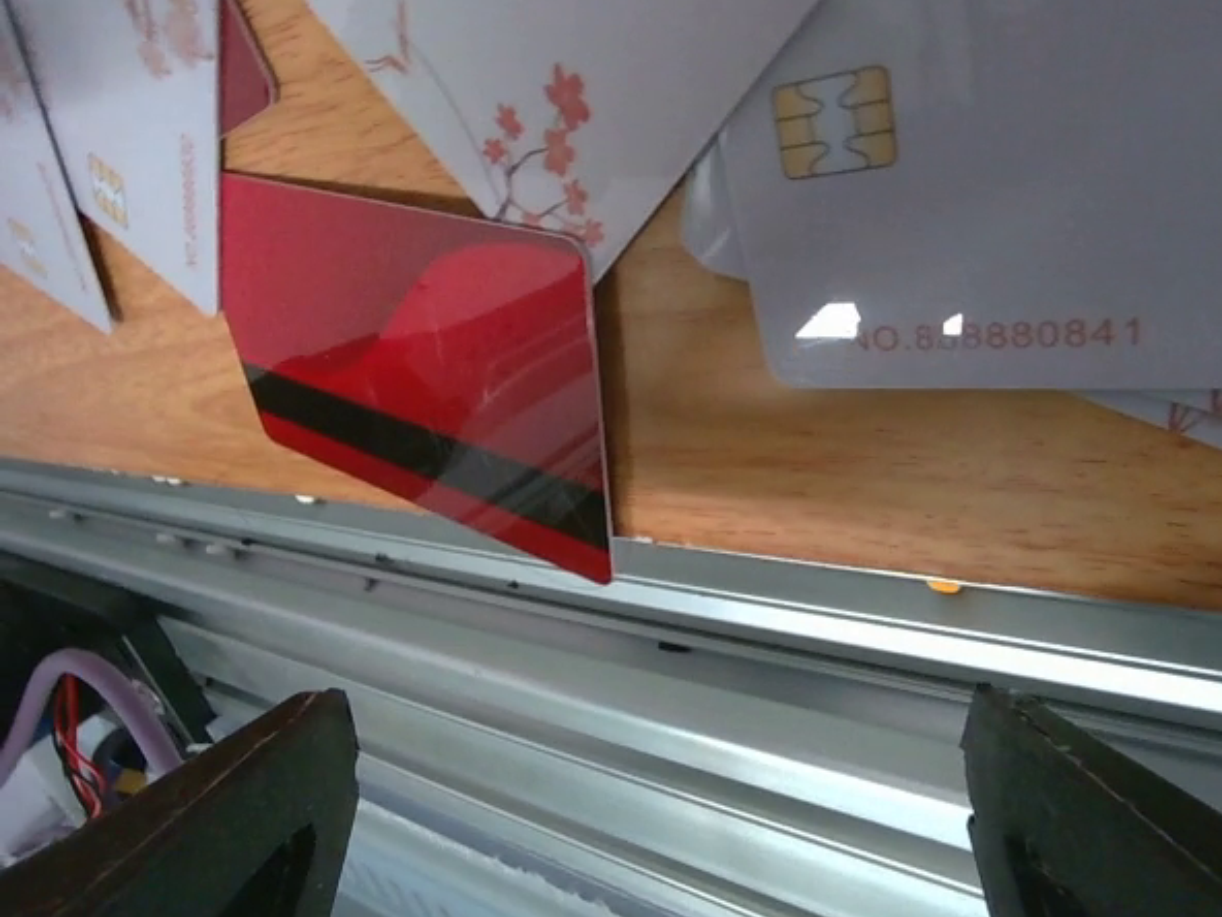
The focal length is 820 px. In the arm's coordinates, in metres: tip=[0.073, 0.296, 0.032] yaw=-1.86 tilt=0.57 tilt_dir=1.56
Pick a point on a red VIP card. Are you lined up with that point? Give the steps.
Red VIP card: at (415, 341)
Spot straight below the gripper: (750, 613)
Gap right in the picture: about -0.056 m
Gap up in the picture: about 0.027 m
Picture right, in the arm's axes = (cos(yaw), sin(yaw)) = (cos(-1.86), sin(-1.86)) = (-0.285, -0.958)
Picture up, in the arm's axes = (-sin(yaw), cos(yaw)) = (0.958, -0.285)
Move = gap right * picture right + gap up * picture up = -0.056 * (-0.285, -0.958) + 0.027 * (0.958, -0.285) = (0.042, 0.046) m
New position = tip + move = (0.073, 0.296) + (0.042, 0.046) = (0.115, 0.342) m
Length of the move = sqrt(0.042^2 + 0.046^2) = 0.062 m
Lined up (within 0.02 m)? 0.062 >= 0.02, so no
